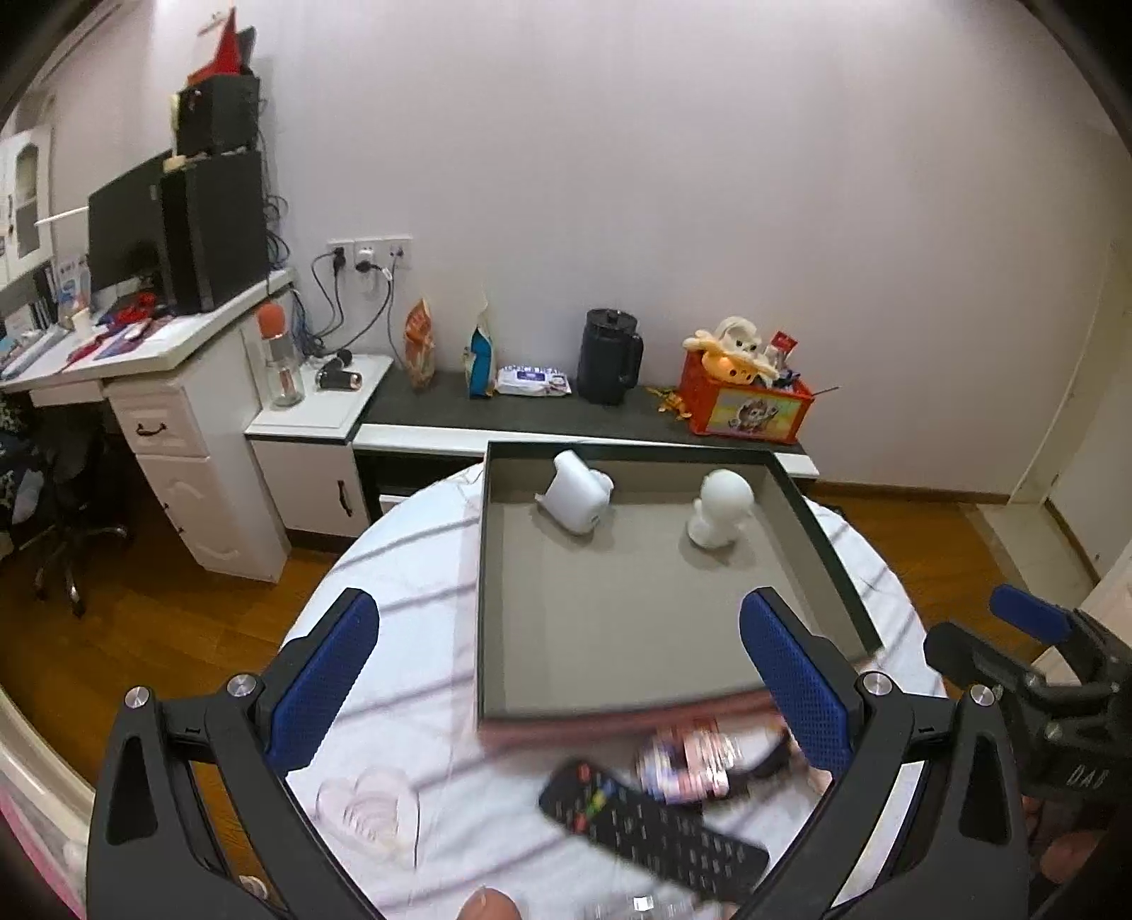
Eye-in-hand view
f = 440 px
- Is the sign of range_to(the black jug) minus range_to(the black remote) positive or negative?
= positive
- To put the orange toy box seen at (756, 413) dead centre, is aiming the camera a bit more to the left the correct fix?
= no
